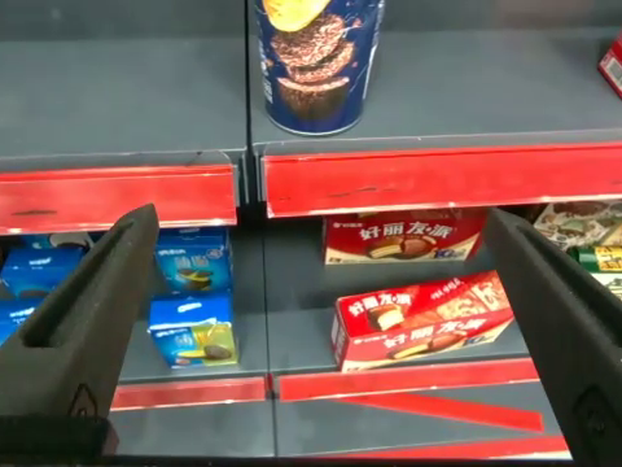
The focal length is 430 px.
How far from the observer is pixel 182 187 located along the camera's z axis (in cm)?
25.8

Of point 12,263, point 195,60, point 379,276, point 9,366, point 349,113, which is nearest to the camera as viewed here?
point 9,366

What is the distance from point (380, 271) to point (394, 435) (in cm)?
30.0

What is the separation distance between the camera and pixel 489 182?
278 millimetres

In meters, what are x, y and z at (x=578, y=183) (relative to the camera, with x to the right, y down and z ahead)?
(0.176, -0.033, 0.285)

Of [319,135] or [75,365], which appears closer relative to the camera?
[75,365]

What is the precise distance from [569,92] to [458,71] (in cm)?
7.7

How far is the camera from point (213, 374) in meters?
0.58

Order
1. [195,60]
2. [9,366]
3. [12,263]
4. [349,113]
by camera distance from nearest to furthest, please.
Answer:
[9,366]
[349,113]
[195,60]
[12,263]

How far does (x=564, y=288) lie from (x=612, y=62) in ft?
0.97

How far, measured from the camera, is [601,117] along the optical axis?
11.33 inches

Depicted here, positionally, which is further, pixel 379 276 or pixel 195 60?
pixel 379 276

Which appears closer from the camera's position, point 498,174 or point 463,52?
point 498,174

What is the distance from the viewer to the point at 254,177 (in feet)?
0.87

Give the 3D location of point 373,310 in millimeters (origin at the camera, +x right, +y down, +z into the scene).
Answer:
(75, 93, 516)

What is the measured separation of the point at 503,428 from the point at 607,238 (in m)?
0.37

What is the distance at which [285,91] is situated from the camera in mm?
245

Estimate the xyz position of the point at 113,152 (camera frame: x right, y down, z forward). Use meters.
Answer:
(-0.122, -0.050, 0.256)

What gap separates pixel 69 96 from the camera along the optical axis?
11.39 inches

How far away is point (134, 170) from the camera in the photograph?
0.25 metres

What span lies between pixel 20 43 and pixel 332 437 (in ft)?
2.29

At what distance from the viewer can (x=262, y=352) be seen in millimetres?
598

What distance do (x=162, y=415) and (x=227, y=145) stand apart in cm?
59.1
